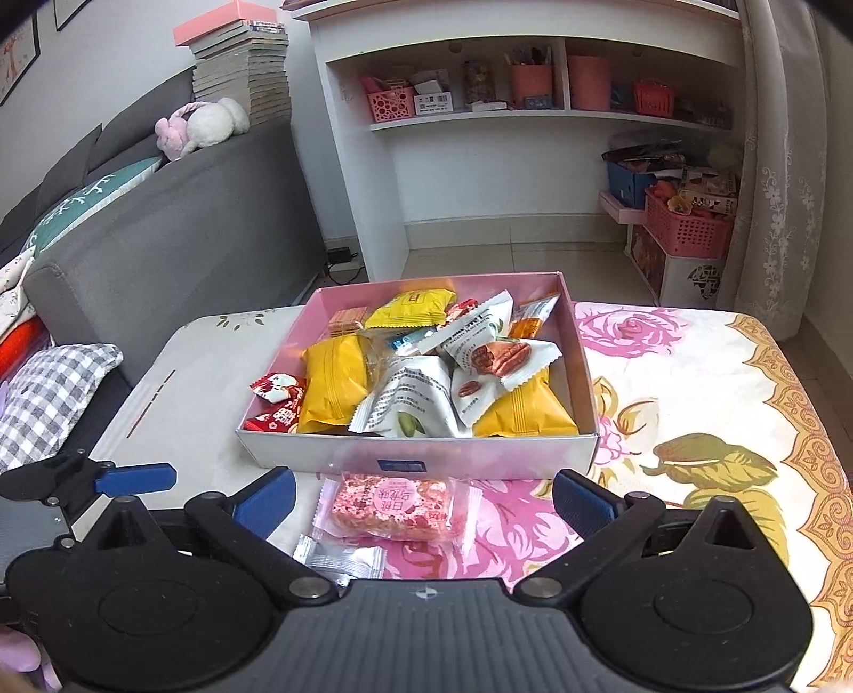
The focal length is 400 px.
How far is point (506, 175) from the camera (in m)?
1.064
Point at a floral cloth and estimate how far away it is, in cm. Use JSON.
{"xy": [703, 408], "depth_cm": 27.0}
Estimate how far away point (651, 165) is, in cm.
78.2
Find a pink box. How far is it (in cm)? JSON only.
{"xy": [469, 458], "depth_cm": 24.5}
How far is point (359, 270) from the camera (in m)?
1.203
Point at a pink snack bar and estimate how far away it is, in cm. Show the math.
Location: (383, 506)
Opposite edges: (389, 538), (394, 477)
Apparent span = sqrt((394 - 389)**2 + (538 - 477)**2) = 61 px
Physical span ~ 3.8 cm
Distance = focal length * physical span / apparent span = 400 * 3.8 / 61 = 24.9 cm
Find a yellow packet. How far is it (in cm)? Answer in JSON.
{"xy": [336, 362], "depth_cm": 30.4}
